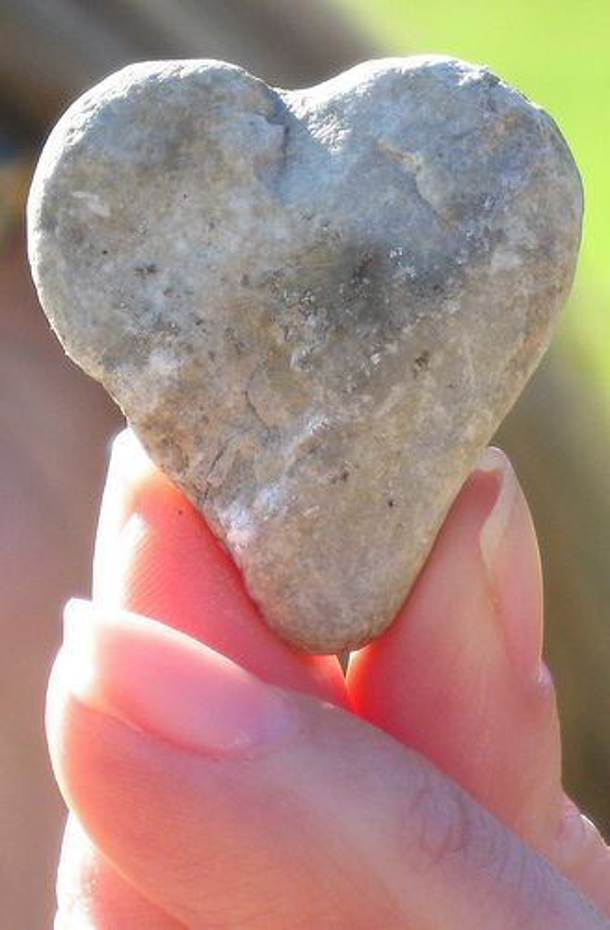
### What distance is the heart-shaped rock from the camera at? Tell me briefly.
About 0.125 m from the camera.

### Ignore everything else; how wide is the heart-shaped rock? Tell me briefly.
Maybe 0.037 m.

